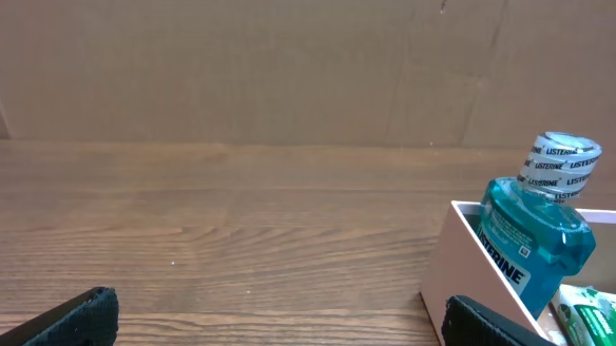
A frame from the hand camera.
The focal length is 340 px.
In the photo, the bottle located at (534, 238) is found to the right of the gripper.
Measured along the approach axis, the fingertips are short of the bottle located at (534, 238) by ten centimetres.
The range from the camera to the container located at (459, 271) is twenty-six centimetres.
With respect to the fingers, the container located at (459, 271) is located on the right.
